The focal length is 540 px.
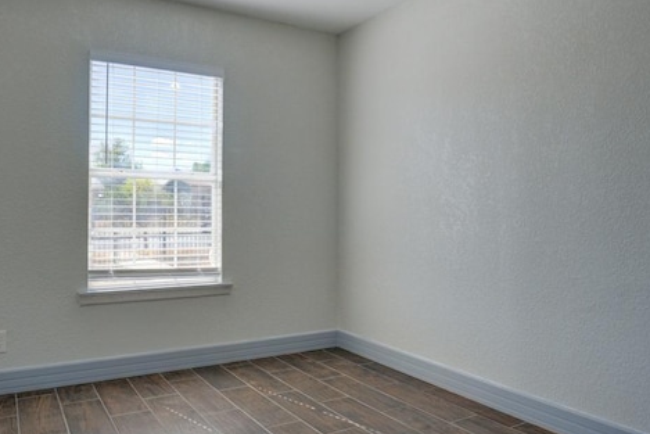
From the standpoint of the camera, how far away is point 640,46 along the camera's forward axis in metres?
2.40

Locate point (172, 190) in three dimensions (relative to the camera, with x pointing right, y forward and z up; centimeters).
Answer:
(-104, 367, 18)

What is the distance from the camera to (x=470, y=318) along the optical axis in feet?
10.6

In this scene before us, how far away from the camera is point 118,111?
345cm

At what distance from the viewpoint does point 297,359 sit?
398 cm

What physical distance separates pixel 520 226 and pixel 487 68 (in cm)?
92

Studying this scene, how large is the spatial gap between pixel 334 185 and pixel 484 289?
1.64 m

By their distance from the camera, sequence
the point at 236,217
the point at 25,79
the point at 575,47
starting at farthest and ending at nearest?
the point at 236,217 → the point at 25,79 → the point at 575,47

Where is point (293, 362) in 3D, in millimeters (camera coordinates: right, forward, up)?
(-229, 3902, -1030)

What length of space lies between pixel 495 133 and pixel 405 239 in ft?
3.21

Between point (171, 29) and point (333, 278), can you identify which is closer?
point (171, 29)

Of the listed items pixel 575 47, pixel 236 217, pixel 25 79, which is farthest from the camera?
pixel 236 217

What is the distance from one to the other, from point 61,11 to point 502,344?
327 cm

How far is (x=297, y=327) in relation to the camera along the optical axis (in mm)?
4208

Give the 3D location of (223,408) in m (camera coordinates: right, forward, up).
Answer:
(-0.55, 2.99, -1.04)

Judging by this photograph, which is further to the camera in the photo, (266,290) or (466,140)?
(266,290)

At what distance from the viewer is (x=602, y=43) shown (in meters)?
2.54

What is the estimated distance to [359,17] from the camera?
398 cm

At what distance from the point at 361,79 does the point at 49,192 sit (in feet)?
7.64

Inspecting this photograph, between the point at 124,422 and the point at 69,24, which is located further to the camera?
the point at 69,24

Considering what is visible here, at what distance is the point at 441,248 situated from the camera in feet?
11.2

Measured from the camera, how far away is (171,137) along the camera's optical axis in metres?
3.65

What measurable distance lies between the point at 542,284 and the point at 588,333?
311 mm
